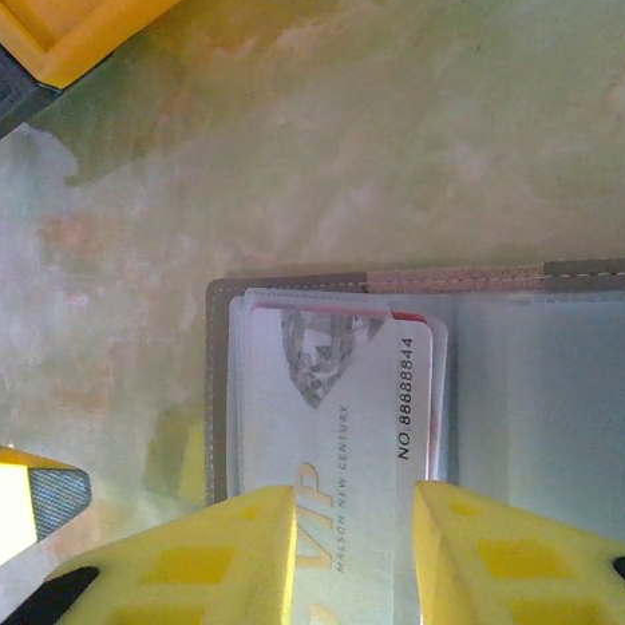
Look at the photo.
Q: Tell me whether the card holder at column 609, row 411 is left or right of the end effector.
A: Right.
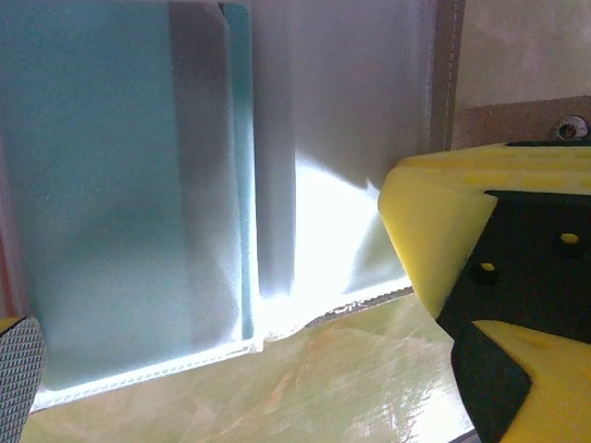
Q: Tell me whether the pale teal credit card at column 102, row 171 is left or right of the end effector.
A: Left.
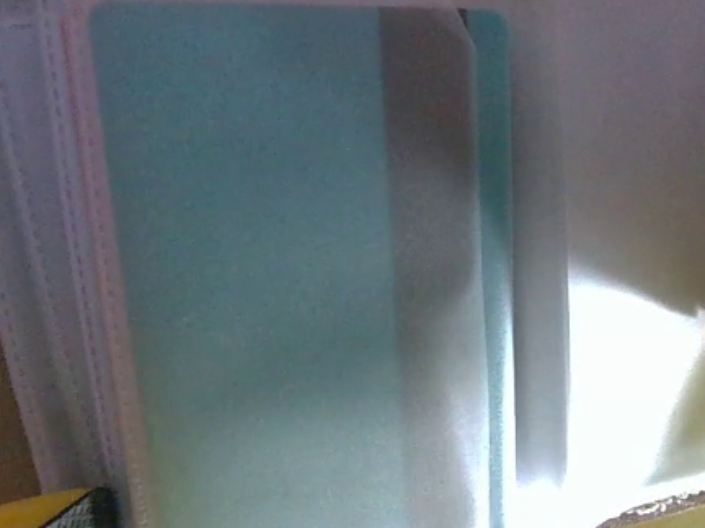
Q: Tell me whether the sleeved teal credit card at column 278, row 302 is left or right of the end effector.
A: Left.
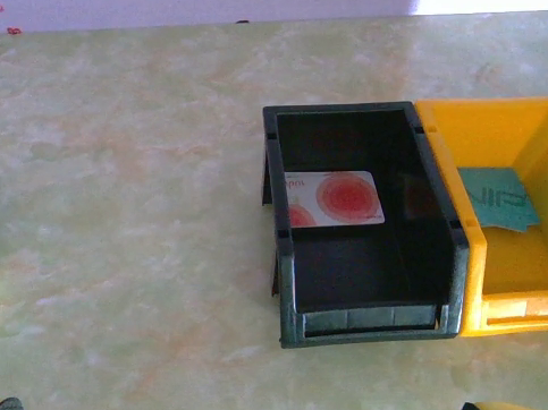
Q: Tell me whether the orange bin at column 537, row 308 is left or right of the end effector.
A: Right.
